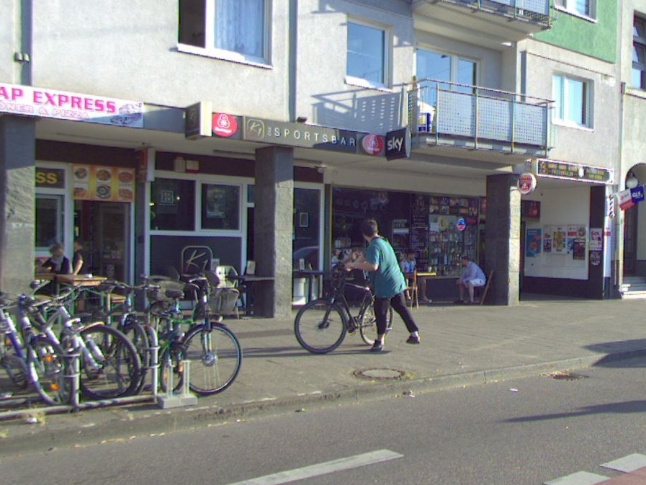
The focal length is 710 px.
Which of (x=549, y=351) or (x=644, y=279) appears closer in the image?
(x=549, y=351)

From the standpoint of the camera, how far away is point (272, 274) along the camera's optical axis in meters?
13.4

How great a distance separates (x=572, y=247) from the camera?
66.1 feet

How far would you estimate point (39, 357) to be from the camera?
7.00 metres

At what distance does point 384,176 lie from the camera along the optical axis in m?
17.8

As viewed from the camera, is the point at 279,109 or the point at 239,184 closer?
the point at 279,109

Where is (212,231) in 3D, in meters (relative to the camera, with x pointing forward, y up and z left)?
(15.38, 0.21, 2.28)

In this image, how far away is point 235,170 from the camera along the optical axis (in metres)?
15.6

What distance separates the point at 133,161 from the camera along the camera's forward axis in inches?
569

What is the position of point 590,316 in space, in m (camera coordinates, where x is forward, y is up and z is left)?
(14.37, -1.48, -5.59)

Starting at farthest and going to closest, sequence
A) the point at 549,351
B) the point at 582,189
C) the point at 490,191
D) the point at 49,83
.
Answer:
the point at 582,189
the point at 490,191
the point at 49,83
the point at 549,351

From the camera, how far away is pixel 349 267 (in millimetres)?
10166

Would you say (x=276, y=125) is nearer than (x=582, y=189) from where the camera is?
Yes

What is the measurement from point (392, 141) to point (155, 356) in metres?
8.64

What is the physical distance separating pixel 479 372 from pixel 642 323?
251 inches

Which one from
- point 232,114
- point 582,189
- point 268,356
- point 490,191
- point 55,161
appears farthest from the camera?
point 582,189

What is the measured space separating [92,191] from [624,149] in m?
13.9

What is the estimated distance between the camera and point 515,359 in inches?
369

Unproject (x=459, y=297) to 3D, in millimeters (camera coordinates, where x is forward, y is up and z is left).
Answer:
(17291, -1304, -3374)

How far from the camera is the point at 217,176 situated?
15.4 metres

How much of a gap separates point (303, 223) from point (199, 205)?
2558mm

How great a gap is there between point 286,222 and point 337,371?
567 cm

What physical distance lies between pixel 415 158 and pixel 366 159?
1.16 metres
